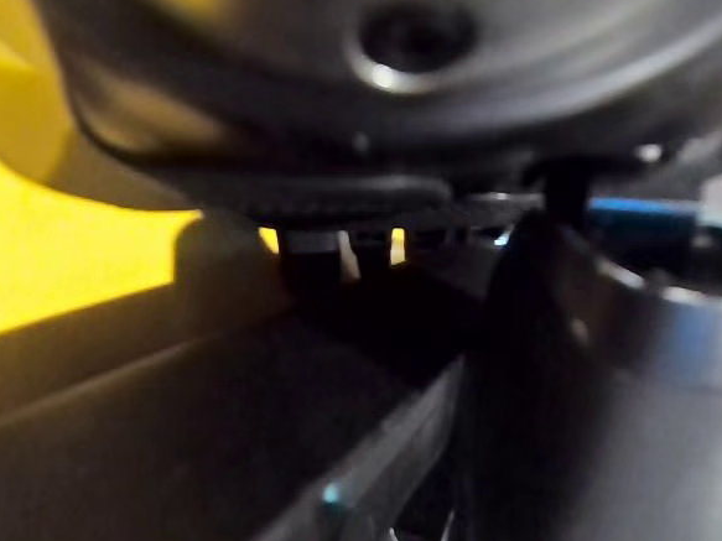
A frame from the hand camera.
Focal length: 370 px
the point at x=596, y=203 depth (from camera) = 6.0 centimetres.
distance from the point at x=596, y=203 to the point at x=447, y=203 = 2.5 centimetres.
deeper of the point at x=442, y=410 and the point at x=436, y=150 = The point at x=442, y=410.
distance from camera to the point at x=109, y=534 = 7.2 centimetres.
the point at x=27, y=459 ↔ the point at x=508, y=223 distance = 11.7 centimetres.
